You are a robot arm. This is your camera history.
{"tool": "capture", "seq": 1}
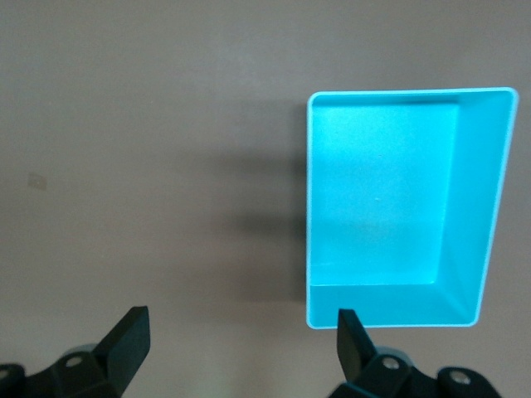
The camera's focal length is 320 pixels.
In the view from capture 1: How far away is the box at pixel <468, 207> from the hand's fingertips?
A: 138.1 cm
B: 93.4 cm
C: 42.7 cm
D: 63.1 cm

C

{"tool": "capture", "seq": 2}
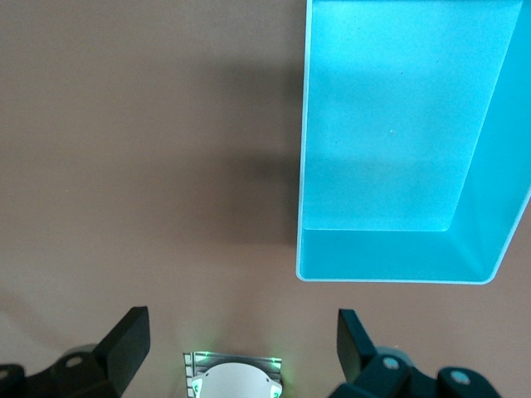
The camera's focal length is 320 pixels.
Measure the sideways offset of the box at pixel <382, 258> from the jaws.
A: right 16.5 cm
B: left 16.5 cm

A

